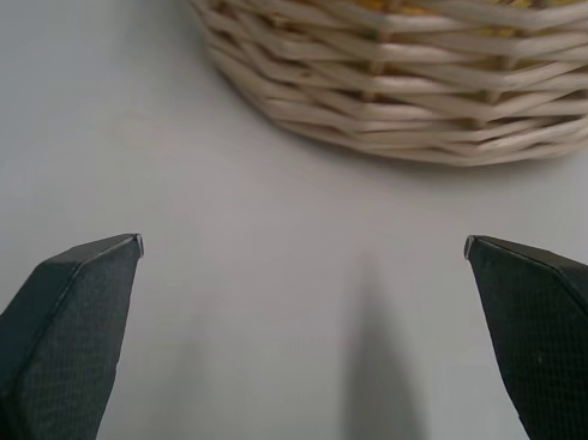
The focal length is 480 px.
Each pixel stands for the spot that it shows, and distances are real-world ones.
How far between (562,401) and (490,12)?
93 millimetres

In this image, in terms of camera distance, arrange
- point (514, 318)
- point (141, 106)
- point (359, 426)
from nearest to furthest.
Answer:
point (514, 318)
point (359, 426)
point (141, 106)

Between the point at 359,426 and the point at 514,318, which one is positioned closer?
the point at 514,318

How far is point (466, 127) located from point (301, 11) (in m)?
0.060

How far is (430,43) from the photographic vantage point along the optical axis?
128 mm

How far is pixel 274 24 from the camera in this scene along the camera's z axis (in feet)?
0.467

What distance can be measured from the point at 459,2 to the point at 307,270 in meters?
0.081

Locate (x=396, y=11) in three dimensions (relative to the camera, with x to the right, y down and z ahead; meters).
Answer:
(0.026, -0.053, 0.122)

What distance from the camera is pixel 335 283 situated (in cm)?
14.1

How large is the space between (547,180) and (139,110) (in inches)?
5.95

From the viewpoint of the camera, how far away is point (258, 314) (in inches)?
5.18

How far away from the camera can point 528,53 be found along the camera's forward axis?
12.8 cm

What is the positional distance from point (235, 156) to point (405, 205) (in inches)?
2.40

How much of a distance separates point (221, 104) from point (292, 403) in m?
0.116

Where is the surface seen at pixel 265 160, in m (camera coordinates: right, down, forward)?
(-0.010, -0.021, 0.168)

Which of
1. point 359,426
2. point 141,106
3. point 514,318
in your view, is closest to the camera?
point 514,318

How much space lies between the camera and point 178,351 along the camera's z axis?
119 millimetres

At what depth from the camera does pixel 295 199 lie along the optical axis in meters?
0.158

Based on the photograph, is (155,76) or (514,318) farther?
(155,76)

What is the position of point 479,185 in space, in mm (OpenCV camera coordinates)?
(64, -12, 167)

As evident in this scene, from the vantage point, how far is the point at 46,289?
2.61 inches

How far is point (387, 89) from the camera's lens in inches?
5.41

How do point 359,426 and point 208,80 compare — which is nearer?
point 359,426
